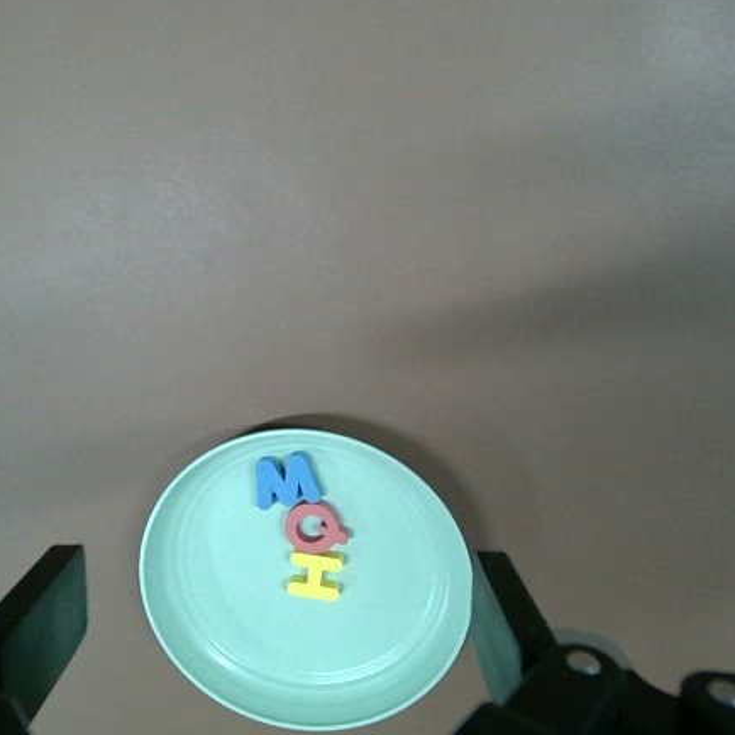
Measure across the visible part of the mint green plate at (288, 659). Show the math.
Real span: about 19.9 cm
Edges: (156, 505), (456, 655)
Apparent span = sqrt((456 - 156)^2 + (655 - 505)^2) = 335 px
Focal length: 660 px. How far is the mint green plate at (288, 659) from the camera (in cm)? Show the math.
Distance = focal length * real span / apparent span = 660 * 19.9 / 335 = 39.2 cm
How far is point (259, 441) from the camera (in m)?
0.39
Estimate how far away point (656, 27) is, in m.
0.33
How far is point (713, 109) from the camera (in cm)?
33.7
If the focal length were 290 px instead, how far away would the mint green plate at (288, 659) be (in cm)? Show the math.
Distance = focal length * real span / apparent span = 290 * 19.9 / 335 = 17.2 cm
